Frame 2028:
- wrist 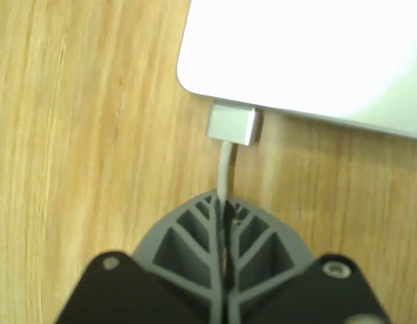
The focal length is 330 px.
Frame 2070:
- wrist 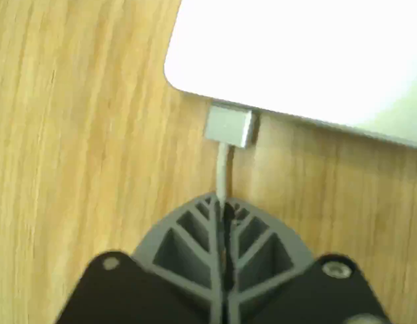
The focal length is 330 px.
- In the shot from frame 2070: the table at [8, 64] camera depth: 5.8 inches
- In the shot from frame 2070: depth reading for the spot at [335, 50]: 3.7 inches
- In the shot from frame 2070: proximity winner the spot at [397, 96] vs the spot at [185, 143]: the spot at [397, 96]
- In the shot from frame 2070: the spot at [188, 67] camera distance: 3.9 inches
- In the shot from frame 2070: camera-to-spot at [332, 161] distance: 4.6 inches
